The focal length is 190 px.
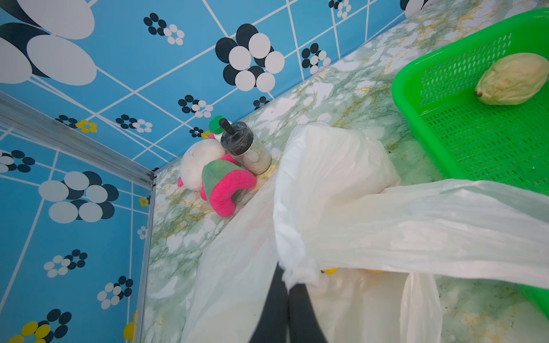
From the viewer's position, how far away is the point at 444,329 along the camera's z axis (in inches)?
9.26

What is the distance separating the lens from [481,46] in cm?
30.3

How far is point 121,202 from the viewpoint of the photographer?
0.530m

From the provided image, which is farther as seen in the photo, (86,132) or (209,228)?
(86,132)

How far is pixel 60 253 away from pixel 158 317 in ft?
0.745

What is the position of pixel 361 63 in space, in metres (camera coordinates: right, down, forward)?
(0.192, -0.228, 0.493)

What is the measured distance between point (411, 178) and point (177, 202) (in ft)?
1.750

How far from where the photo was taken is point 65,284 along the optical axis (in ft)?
1.204

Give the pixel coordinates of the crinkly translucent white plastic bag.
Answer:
(342, 183)

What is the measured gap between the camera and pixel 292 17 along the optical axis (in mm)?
455

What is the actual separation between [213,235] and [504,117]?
1.868 ft

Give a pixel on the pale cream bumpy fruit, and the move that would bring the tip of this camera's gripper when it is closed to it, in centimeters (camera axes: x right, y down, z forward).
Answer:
(512, 79), offset (33.2, -15.9, 18.6)

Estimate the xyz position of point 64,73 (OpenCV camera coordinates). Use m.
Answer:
(-0.452, -0.162, 0.391)

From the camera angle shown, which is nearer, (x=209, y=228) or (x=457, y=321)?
(x=457, y=321)

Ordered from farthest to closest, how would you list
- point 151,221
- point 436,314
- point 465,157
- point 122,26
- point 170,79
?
point 151,221 > point 170,79 > point 122,26 > point 465,157 > point 436,314

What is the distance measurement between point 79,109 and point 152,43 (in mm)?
232

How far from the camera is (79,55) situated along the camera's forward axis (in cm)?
37.9

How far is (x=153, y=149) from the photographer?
577 millimetres

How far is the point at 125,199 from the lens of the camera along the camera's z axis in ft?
1.785
